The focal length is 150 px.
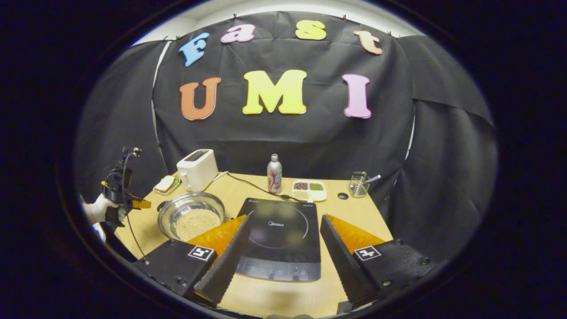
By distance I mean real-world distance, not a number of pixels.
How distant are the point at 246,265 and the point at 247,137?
0.698m

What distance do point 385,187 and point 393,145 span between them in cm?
35.4

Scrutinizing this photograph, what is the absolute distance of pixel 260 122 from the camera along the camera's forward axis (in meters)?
0.743

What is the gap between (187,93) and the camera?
672 millimetres

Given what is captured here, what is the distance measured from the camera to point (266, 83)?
2.166 ft

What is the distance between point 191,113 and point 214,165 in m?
0.429

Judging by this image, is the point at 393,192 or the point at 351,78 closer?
the point at 351,78

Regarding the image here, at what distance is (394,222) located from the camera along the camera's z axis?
71.1 cm

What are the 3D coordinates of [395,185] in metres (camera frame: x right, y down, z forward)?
(0.799, 0.189, 0.784)

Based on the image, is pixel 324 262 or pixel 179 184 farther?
pixel 179 184

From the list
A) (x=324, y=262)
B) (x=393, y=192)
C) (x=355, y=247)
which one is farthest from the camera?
(x=393, y=192)

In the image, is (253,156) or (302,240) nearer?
(302,240)

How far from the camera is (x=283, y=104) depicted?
0.698m

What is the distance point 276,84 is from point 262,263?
85.2cm

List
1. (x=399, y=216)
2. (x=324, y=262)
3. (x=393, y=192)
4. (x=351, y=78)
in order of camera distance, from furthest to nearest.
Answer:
(x=393, y=192), (x=399, y=216), (x=351, y=78), (x=324, y=262)

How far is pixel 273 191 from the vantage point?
646 millimetres

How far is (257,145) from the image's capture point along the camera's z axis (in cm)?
79.4

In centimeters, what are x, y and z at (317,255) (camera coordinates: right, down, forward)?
(8.8, 27.8, 29.4)

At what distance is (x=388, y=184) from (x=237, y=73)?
127.3 centimetres

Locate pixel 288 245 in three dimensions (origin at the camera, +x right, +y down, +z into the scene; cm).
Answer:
(1.1, 25.9, 33.6)

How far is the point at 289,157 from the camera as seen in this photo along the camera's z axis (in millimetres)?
811

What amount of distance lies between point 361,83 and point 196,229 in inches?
41.92

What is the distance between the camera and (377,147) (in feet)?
2.357
